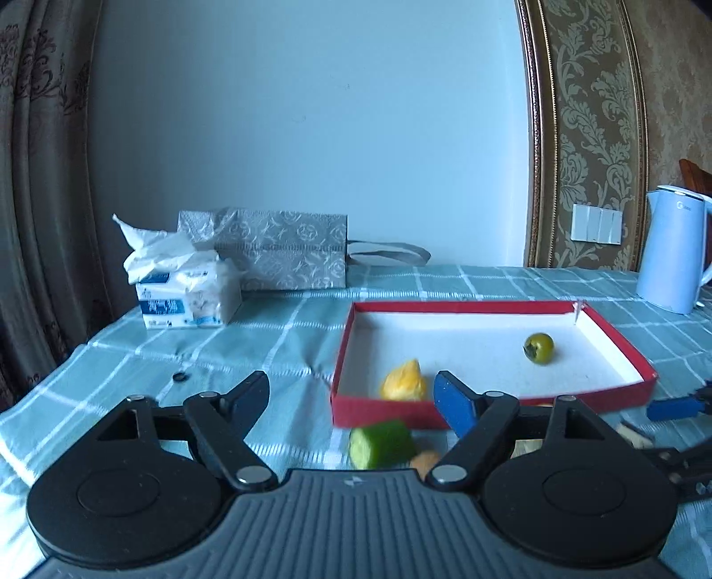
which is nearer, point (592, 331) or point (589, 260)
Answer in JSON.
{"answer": "point (592, 331)"}

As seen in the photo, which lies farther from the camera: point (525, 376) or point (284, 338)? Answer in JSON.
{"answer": "point (284, 338)"}

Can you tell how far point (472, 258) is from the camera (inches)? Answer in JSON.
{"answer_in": 32}

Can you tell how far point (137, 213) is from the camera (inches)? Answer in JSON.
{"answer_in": 32}

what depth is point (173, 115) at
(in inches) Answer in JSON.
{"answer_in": 28}

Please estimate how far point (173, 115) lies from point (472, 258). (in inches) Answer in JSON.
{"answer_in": 35}

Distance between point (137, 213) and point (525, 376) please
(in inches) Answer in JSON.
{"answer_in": 40}

